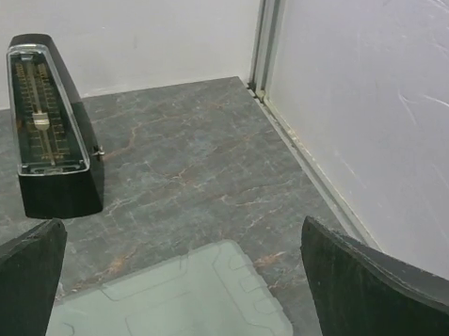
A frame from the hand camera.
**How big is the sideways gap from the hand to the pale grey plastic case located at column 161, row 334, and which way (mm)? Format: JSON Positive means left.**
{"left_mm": 22}

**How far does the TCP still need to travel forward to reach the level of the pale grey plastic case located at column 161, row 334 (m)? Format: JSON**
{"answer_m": 0.048}

